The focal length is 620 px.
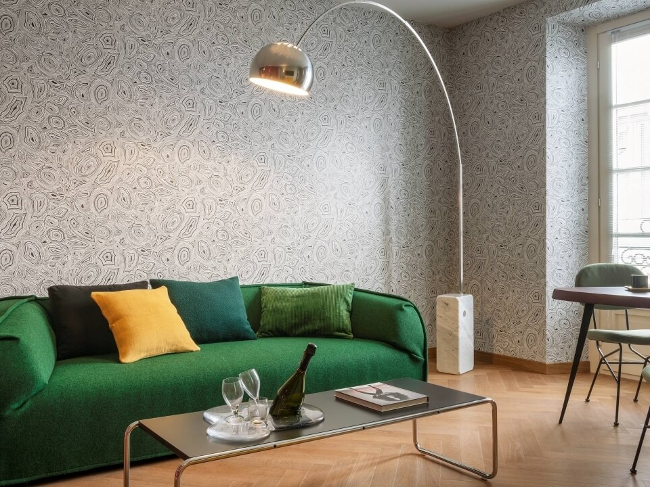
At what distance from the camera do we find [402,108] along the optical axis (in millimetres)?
5216

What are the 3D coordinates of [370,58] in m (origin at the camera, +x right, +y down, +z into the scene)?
(0.37, -1.51, 5.03)

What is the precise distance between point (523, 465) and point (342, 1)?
11.8ft

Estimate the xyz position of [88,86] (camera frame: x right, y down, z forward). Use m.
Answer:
(-1.46, -0.97, 3.82)

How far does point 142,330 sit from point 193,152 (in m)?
1.44

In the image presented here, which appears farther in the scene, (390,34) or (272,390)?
(390,34)

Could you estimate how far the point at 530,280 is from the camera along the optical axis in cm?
490

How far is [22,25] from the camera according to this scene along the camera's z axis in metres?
3.62

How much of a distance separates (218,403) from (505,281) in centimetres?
290

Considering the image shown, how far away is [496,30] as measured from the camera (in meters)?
5.14

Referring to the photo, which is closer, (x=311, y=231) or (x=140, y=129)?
(x=140, y=129)

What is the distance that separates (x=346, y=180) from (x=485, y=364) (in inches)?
76.1

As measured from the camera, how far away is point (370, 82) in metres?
5.03

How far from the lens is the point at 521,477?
106 inches

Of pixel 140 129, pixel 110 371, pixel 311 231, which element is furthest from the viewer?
pixel 311 231

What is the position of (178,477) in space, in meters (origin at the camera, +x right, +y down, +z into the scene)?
(-0.42, 0.67, 1.76)

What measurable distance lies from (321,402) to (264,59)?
4.98 feet

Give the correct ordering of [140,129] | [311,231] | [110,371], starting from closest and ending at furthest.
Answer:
1. [110,371]
2. [140,129]
3. [311,231]

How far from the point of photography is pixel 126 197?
3.95 m

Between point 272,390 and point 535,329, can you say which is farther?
point 535,329

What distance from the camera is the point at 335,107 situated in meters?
4.84

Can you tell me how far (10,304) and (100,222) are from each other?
90 centimetres

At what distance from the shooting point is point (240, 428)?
2.06 m
